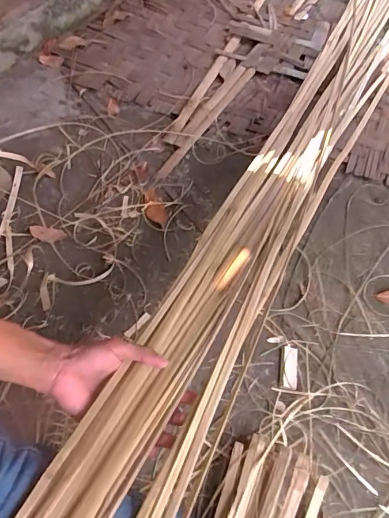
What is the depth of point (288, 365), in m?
0.773
